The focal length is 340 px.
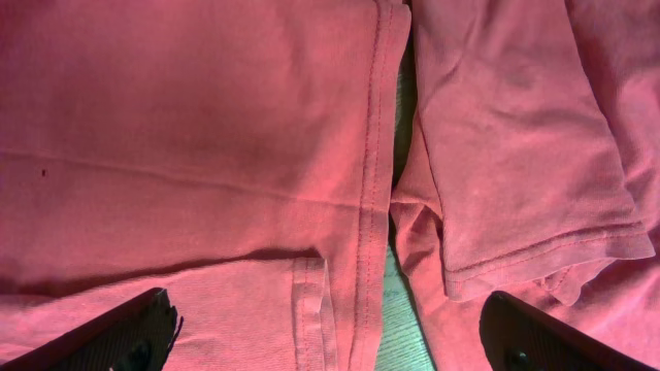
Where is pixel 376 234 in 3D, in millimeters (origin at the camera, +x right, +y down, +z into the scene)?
(25, 25, 171)

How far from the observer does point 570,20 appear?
169 millimetres

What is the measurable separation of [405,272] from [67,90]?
0.18 m

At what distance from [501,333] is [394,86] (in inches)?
4.76

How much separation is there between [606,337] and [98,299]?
273mm

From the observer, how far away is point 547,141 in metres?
0.17

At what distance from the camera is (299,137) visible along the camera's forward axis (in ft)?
0.54

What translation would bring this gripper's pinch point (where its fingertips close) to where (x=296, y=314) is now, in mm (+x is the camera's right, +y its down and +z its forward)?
(-15, 32, 76)

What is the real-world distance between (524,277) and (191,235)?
0.568ft

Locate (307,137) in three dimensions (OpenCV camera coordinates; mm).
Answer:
(-9, -23, 166)

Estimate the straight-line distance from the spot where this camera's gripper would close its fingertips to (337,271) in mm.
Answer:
77

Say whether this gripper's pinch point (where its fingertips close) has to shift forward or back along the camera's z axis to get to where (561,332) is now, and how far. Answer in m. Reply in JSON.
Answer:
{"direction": "back", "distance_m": 0.028}

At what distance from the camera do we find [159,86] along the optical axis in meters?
0.16

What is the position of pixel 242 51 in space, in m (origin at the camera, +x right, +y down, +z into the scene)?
(-0.041, -0.065, 0.162)

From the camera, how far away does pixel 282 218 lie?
167 mm

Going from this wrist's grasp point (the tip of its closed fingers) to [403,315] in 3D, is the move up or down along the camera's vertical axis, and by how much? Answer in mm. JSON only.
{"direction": "down", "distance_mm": 36}

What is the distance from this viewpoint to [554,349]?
67 millimetres

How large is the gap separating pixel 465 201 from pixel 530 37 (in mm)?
89

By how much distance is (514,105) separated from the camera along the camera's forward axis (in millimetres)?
169

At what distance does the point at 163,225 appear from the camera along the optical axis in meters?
0.16

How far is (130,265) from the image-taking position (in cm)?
16.0

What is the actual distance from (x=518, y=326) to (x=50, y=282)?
0.19 metres

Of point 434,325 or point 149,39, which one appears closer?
point 149,39
